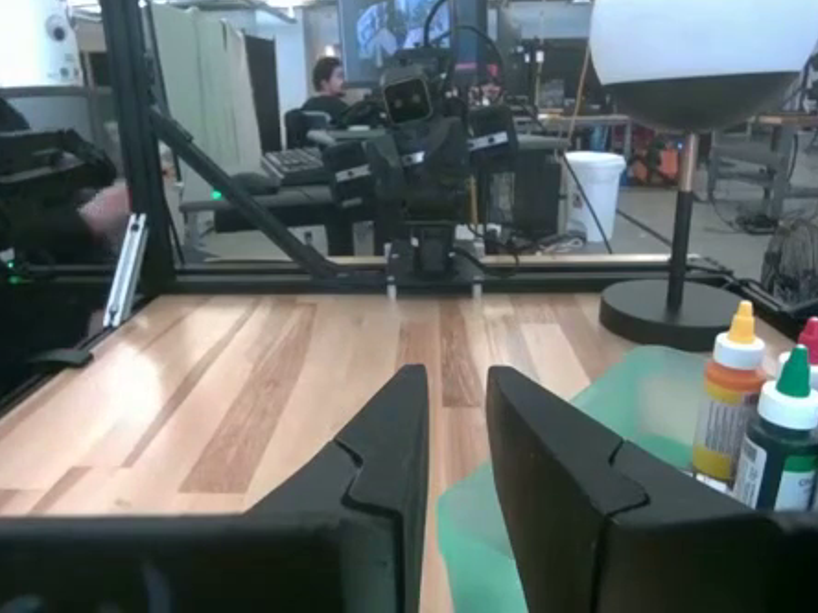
the white cap seen at (x=789, y=411) depth value - 30 cm
gripper-frame in-plane fingertip move to the white cap seen at (x=789, y=411) - Right by 19 cm, down by 11 cm
